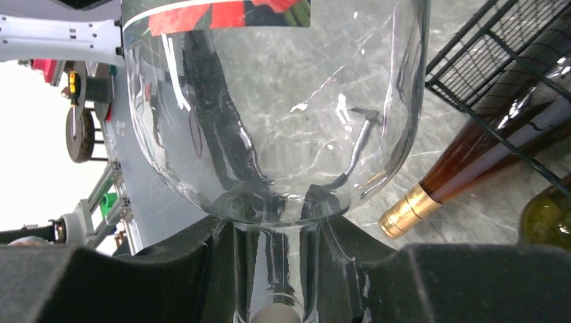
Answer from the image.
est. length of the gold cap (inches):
2.3
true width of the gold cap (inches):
1.0
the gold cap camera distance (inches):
11.2
